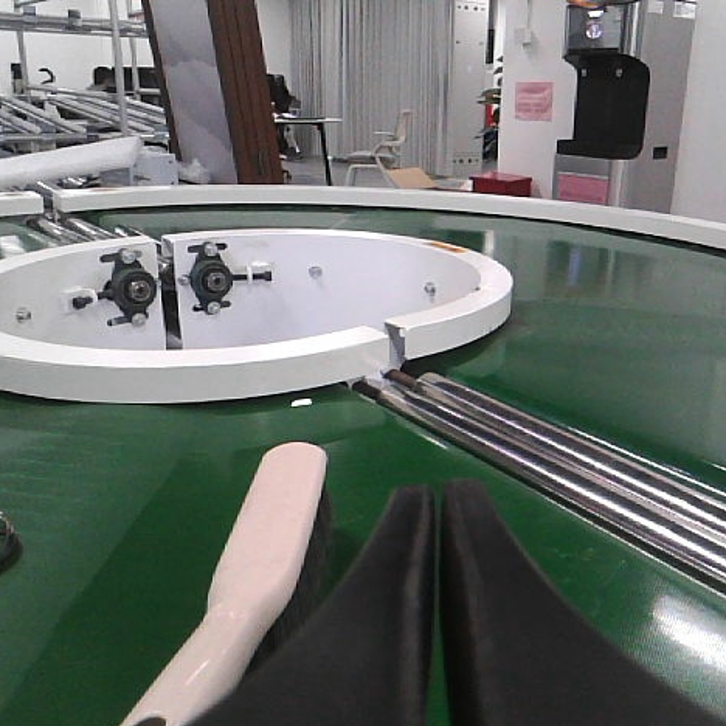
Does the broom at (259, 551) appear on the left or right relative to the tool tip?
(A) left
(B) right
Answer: A
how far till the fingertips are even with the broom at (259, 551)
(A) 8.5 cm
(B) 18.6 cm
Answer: B
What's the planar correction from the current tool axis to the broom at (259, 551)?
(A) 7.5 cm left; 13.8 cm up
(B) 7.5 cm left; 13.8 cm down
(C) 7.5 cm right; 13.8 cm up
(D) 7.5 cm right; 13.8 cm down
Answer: B
